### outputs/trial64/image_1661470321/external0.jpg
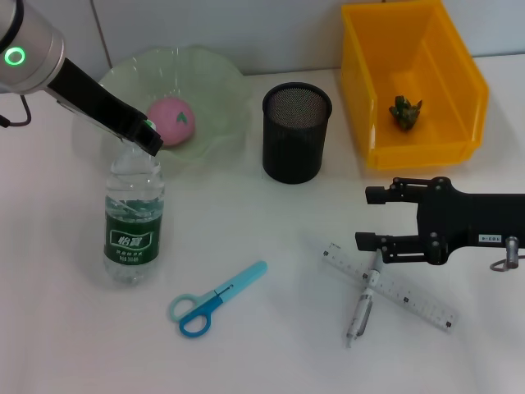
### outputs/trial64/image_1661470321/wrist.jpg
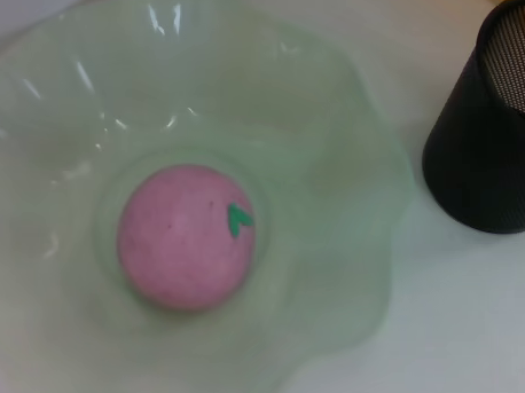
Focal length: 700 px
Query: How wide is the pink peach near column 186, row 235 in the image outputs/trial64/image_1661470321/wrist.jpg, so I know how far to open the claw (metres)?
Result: Roughly 0.063 metres.
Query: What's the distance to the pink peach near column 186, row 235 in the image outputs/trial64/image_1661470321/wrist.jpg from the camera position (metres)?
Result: Roughly 0.305 metres.
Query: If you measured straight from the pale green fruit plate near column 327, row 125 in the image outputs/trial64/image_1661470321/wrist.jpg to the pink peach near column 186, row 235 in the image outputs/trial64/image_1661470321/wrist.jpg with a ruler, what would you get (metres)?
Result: Roughly 0.105 metres.
